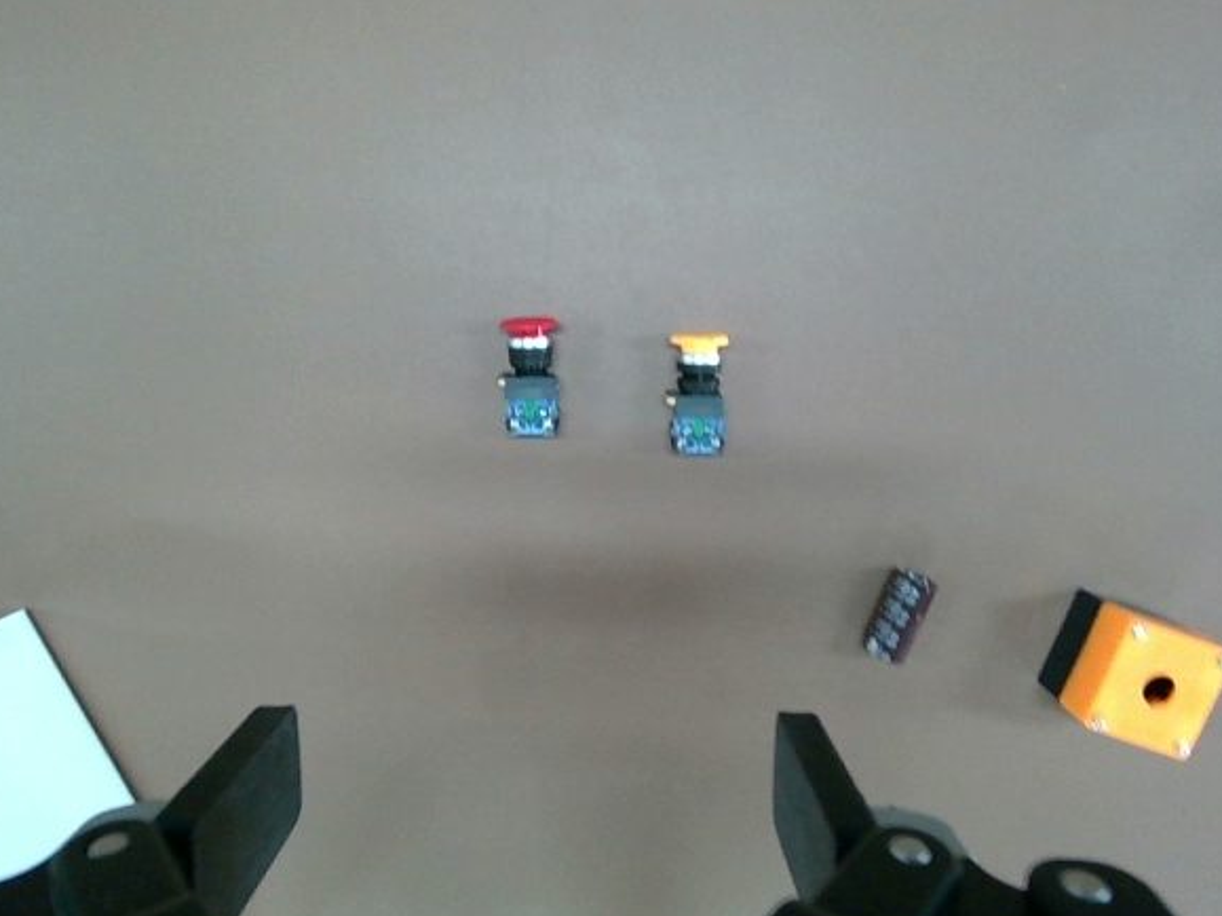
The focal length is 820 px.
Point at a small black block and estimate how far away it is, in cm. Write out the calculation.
Position in the image: (895, 617)
Endpoints: (877, 657), (918, 572)
Apparent size = sqrt((918 - 877)**2 + (657 - 572)**2) = 94 px
Real size ~ 6.6 cm
Distance = focal length * real size / apparent size = 820 * 6.6 / 94 = 57.6 cm
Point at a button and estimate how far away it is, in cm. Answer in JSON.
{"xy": [530, 374], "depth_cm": 54.4}
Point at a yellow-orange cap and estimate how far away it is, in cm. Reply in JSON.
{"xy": [697, 395], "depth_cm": 53.9}
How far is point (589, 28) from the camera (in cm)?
52.9
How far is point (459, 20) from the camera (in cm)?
53.1
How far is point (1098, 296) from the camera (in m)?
0.54
